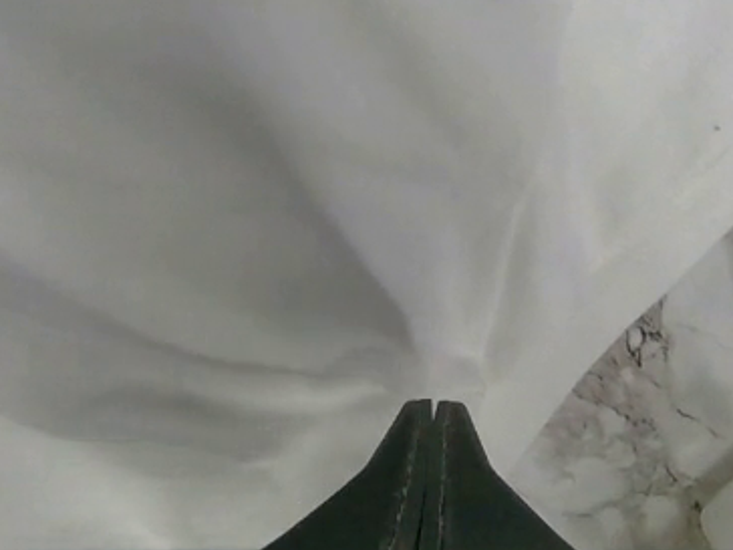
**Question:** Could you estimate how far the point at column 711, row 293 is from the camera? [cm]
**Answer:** Roughly 19.1 centimeters from the viewpoint.

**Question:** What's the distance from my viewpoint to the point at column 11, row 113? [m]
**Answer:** Somewhere near 0.118 meters.

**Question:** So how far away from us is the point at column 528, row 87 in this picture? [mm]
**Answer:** The camera is 136 millimeters from the point at column 528, row 87.

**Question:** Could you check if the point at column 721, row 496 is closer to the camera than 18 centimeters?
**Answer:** no

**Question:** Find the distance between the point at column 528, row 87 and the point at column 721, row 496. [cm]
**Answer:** Around 16.3 centimeters, point to point.

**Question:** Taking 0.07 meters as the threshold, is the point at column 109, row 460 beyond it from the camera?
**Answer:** yes

